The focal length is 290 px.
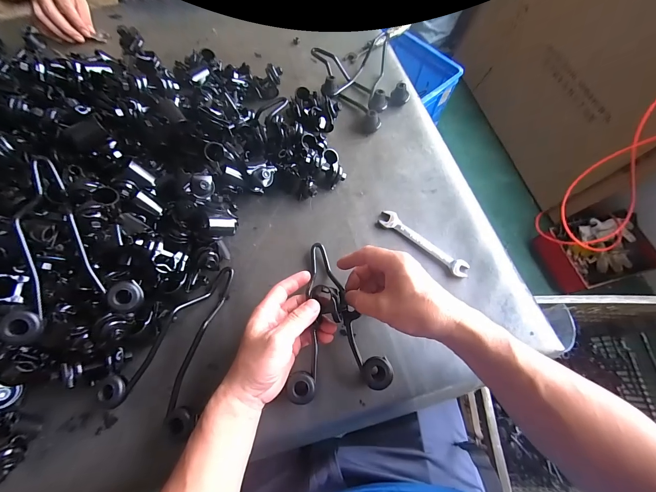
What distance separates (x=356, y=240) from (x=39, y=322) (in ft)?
1.20

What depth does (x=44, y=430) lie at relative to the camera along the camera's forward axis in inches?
12.71

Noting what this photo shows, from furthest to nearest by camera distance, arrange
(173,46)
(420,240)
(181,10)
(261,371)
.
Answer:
(181,10)
(173,46)
(420,240)
(261,371)

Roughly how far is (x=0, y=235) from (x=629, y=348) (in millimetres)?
1532

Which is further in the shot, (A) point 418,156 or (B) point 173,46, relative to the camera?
(B) point 173,46

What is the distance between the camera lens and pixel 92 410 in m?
0.33

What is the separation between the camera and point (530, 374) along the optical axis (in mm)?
249

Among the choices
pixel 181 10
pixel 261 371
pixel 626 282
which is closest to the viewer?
pixel 261 371

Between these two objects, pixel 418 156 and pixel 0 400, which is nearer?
pixel 0 400

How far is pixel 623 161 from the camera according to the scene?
3.244ft

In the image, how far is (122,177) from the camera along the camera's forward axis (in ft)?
1.15

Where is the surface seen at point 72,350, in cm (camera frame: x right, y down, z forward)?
(-28.7, 11.7, 32.0)

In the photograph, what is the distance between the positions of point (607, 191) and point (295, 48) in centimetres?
130.2

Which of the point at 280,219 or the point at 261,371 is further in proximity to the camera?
the point at 280,219

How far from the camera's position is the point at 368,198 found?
45.8cm

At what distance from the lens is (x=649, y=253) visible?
118.4cm

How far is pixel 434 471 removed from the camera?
0.38 metres

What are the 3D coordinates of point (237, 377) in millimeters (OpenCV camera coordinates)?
(-87, 126, 275)

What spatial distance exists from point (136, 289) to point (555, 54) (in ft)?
5.58

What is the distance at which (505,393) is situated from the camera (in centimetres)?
27.1

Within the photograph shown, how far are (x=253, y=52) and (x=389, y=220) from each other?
0.47 metres

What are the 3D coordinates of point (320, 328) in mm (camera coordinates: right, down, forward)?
(-9, 98, 338)

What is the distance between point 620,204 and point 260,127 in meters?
1.47
